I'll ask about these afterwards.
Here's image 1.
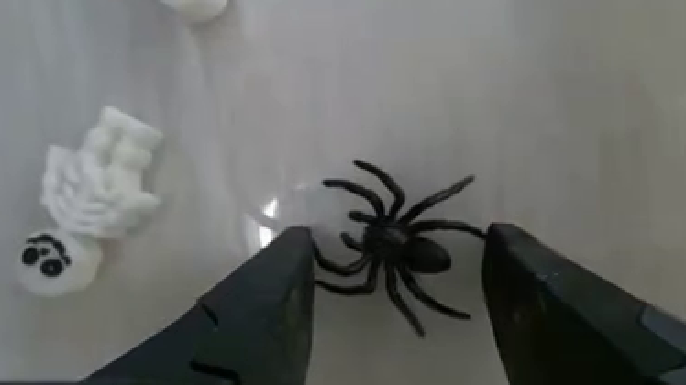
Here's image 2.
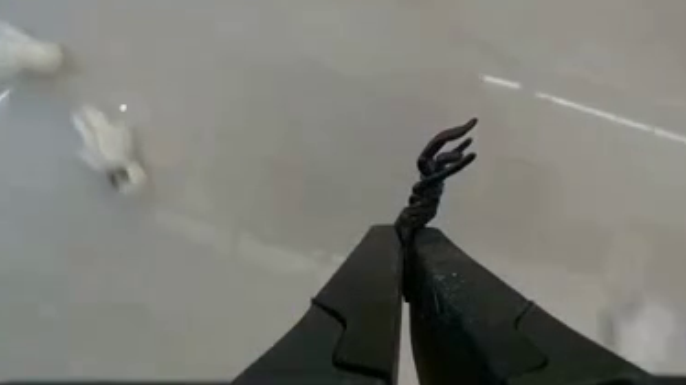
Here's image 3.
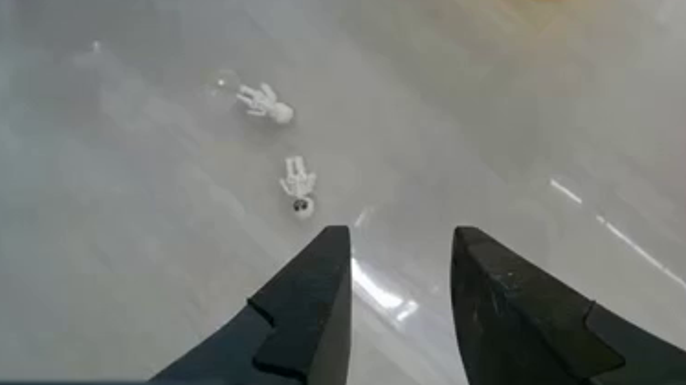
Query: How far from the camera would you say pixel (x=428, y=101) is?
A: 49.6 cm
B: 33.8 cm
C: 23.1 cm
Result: B
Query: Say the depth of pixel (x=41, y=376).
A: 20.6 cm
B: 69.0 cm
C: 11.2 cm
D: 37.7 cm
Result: D
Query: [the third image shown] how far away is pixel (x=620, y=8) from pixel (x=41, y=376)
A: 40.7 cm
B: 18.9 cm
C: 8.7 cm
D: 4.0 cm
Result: A
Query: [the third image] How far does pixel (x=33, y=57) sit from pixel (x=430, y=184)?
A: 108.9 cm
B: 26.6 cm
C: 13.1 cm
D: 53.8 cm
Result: B
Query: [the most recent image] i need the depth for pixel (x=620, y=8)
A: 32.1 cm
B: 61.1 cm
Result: A
